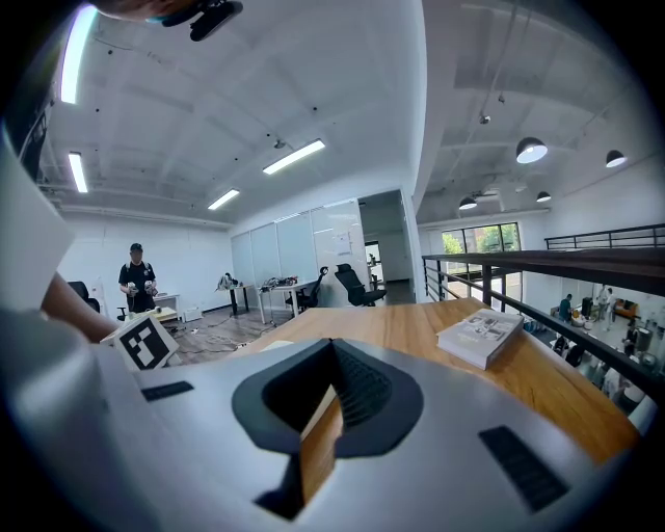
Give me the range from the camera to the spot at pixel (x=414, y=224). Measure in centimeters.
264.1

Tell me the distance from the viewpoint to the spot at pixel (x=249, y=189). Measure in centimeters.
406.4

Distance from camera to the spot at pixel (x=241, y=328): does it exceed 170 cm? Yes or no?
yes

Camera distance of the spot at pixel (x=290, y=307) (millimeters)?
3845

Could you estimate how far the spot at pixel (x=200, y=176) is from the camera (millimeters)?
2990

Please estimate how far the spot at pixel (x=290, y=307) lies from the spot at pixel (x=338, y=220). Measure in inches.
95.8

